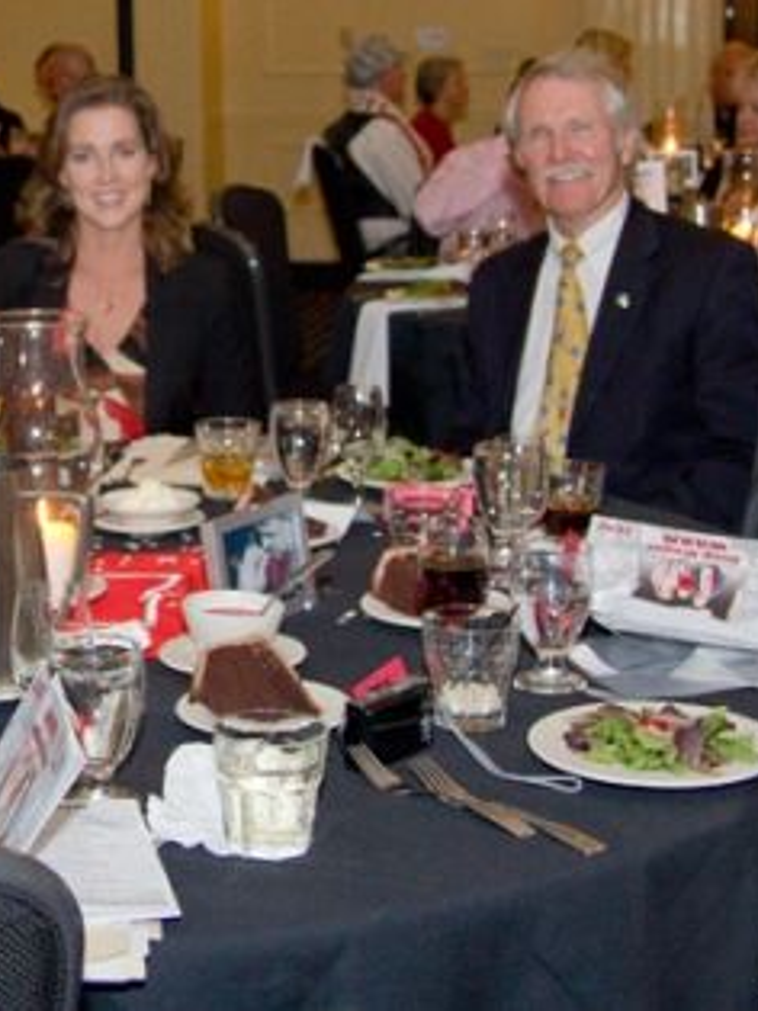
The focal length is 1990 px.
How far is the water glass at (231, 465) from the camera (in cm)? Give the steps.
Edge pixels: (228, 416), (229, 502)
True span ≈ 12.1 cm
Span in pixels = √((229 − 228)² + (502 − 416)²) = 86 px
Distance from the camera = focal length × true span / span in pixels = 1990 × 12.1 / 86 = 280.0 cm
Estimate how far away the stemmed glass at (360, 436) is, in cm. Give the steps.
Edge pixels: (340, 384), (361, 504)
True span ≈ 18.0 cm
Span in pixels = √((361 − 340)² + (504 − 384)²) = 122 px
Distance from the camera = focal length × true span / span in pixels = 1990 × 18.0 / 122 = 293.6 cm
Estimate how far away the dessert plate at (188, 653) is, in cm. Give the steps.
Edge pixels: (156, 655), (308, 653)
True span ≈ 15.8 cm
Span in pixels = √((308 − 156)² + (655 − 653)²) = 152 px
Distance from the camera = focal length × true span / span in pixels = 1990 × 15.8 / 152 = 206.9 cm
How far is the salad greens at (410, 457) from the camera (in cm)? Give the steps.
Edge pixels: (368, 467), (465, 467)
True span ≈ 14.0 cm
Span in pixels = 465 − 368 = 97 px
Distance from the camera = focal length × true span / span in pixels = 1990 × 14.0 / 97 = 287.2 cm
